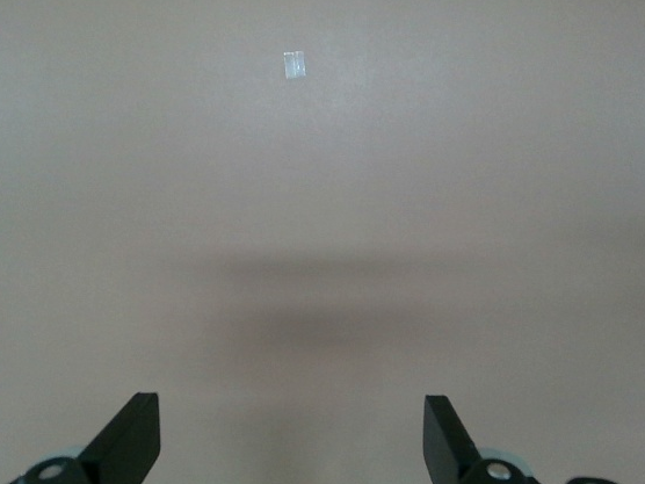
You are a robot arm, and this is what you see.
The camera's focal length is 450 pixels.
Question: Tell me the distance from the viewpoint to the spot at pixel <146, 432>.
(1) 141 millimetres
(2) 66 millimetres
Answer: 1

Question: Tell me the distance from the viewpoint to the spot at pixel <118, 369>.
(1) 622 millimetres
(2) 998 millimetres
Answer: 1

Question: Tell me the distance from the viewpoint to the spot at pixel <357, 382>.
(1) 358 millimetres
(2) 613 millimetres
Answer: 2

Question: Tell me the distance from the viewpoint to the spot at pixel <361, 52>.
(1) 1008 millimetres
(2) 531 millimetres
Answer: 2

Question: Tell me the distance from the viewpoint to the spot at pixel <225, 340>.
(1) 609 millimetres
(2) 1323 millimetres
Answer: 1

